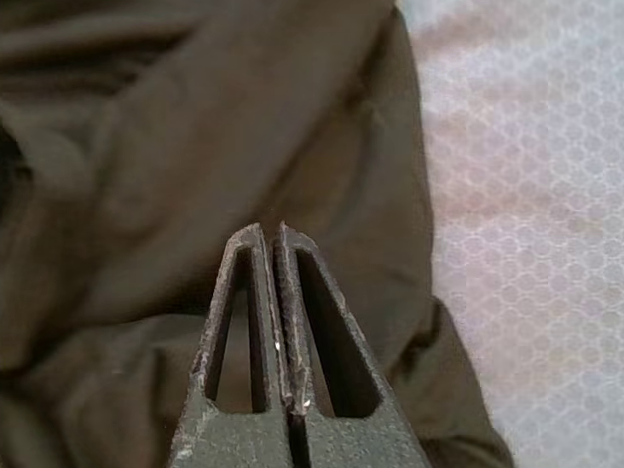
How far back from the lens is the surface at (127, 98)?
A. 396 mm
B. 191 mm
B. 191 mm
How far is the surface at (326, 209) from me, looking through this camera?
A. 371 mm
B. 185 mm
B. 185 mm
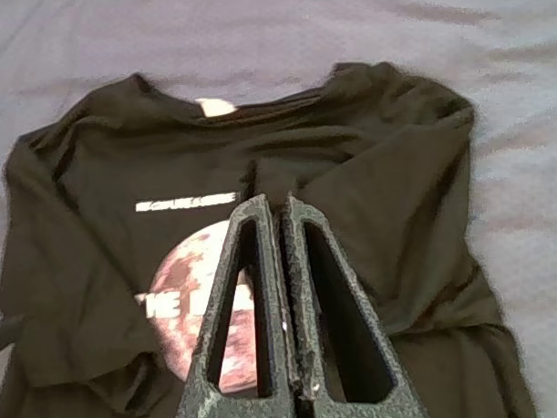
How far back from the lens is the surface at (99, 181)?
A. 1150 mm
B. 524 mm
B. 524 mm
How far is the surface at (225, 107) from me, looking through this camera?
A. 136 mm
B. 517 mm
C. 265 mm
B. 517 mm
